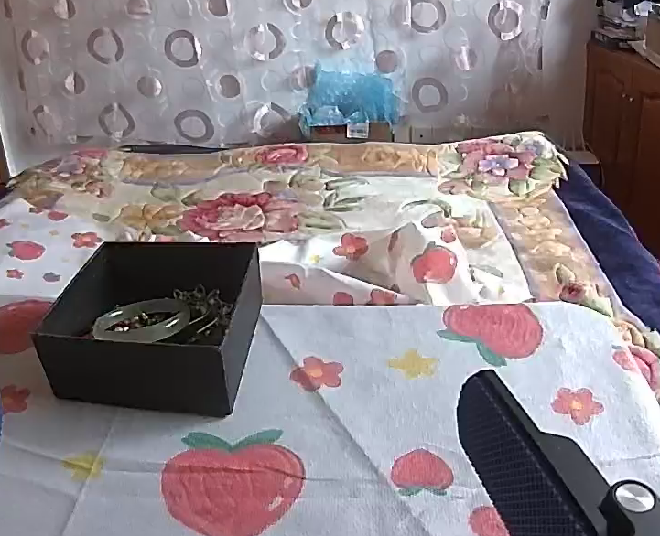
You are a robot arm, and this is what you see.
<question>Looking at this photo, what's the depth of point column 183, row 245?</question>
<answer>42 centimeters</answer>
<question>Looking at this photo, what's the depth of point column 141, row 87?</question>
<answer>206 centimeters</answer>
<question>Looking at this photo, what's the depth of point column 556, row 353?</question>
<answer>38 centimeters</answer>
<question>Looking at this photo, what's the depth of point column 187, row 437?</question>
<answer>32 centimeters</answer>
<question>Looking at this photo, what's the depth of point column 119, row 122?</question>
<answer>213 centimeters</answer>
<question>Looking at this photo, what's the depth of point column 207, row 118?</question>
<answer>214 centimeters</answer>
